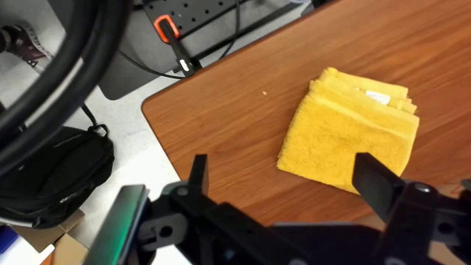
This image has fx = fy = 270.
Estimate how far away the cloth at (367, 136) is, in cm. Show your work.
Real size ≈ 18.0 cm
Edge pixels: (295, 113), (411, 150)
Size in the image = √((411 - 295)² + (150 - 113)²) = 122 px
Distance = focal length · real size / size in the image = 270 · 18.0 / 122 = 39.8 cm
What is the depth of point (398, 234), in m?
0.08
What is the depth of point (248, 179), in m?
0.47
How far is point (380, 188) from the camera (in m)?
0.13
